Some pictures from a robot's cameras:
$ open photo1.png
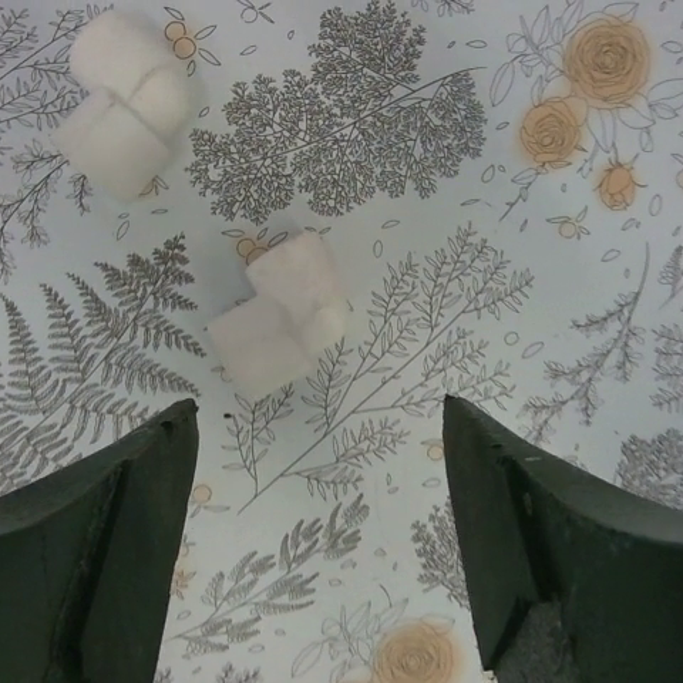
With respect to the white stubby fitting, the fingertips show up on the right side of the frame.
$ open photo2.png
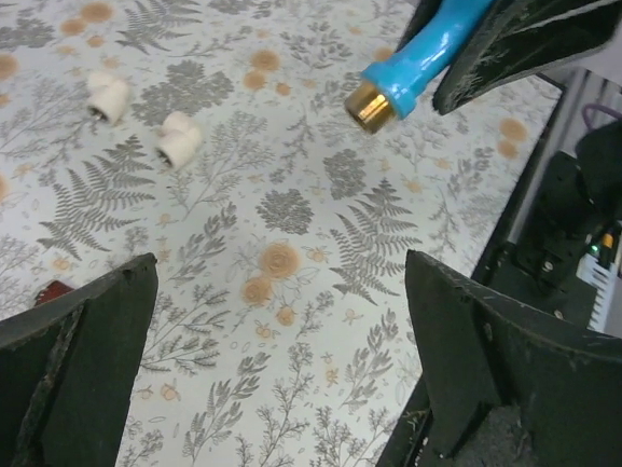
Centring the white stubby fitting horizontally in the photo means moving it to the right.
